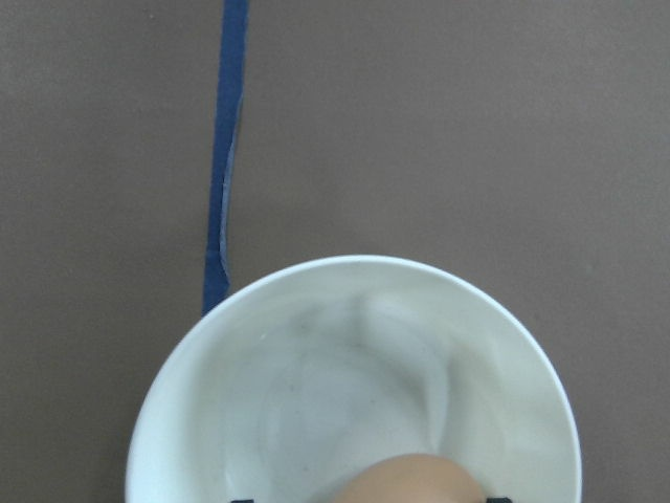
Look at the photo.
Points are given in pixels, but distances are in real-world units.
So how far is point (x=647, y=266) from point (x=402, y=462)? Answer: It's about 4.7 inches.
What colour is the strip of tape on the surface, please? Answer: Dark blue
Work out how far point (x=17, y=264) is from the point near (x=414, y=480). Answer: I get 6.4 inches.
Estimate depth: the point near (x=414, y=480). Answer: Somewhere near 6.6 inches.
Estimate depth: point (x=402, y=462). Answer: The depth is 6.8 inches.
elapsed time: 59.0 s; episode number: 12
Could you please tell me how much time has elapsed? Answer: 59.0 s
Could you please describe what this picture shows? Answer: A round white bowl holding a smooth, rounded orange-tan object sits on a brownish-grey surface with a strip of blue tape running across it.
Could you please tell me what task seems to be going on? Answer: The gripper seems to be picking up or placing an object in a bowl.
